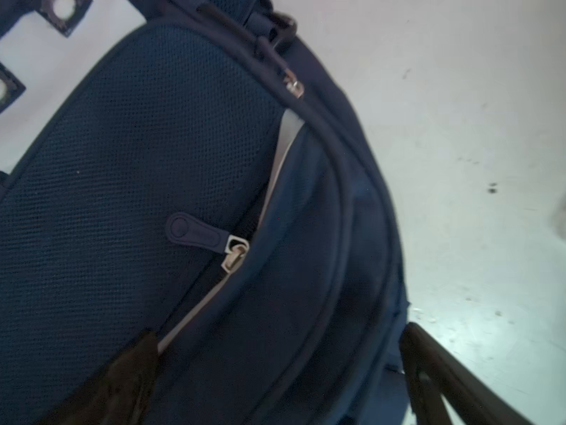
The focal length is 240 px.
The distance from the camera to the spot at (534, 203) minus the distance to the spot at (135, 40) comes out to 0.065 m.
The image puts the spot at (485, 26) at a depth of 0.200 m.
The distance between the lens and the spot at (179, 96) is 0.117 m.
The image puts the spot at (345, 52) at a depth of 0.210 m.
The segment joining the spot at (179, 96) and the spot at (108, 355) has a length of 0.125 m.
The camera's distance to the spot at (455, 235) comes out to 0.189 m.
